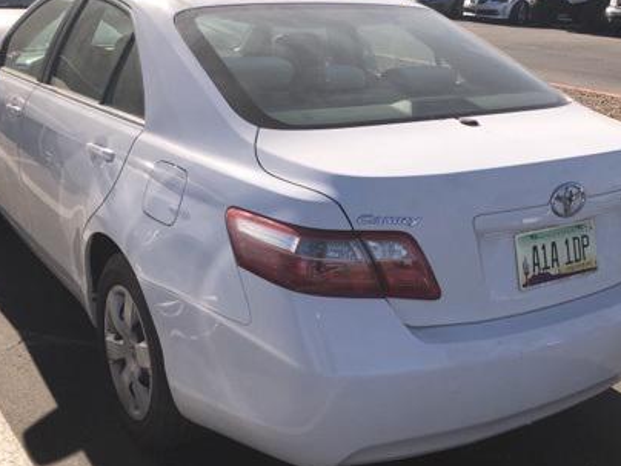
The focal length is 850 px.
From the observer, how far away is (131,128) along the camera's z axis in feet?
9.91

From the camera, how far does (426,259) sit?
231 cm

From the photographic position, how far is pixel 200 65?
9.45 ft

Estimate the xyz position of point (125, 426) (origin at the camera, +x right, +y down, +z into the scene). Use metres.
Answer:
(-0.68, 0.71, 3.16)

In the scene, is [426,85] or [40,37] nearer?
[426,85]

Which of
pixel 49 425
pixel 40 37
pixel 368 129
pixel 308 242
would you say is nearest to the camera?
pixel 308 242

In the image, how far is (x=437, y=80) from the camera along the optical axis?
3224 millimetres

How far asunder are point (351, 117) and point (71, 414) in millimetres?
1594

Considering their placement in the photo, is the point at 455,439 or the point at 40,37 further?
the point at 40,37

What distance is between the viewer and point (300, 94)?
2.91 m

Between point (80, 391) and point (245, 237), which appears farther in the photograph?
point (80, 391)

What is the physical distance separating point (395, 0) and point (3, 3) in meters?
5.74

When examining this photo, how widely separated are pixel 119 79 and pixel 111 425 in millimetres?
1306

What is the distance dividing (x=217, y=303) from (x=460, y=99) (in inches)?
48.9

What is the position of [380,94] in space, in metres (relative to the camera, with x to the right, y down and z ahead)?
(0.25, -0.49, 3.03)

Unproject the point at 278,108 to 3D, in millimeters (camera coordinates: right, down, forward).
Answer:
(-102, -405, 2776)

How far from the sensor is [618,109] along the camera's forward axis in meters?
9.22

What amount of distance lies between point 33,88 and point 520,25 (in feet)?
67.9

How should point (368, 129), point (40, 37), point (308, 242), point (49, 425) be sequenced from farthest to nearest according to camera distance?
point (40, 37) → point (49, 425) → point (368, 129) → point (308, 242)

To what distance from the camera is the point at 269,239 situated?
231cm

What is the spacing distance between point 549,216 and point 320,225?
2.30ft

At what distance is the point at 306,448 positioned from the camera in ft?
7.66

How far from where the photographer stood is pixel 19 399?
3.42m
